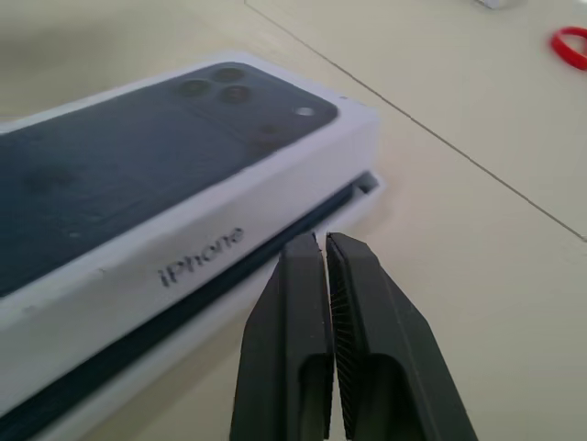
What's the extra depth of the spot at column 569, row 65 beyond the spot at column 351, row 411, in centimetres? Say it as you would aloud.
Twenty-one centimetres.
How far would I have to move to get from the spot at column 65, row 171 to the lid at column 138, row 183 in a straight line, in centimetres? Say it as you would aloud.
Two centimetres.
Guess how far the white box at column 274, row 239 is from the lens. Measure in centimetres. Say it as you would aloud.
Twelve centimetres.
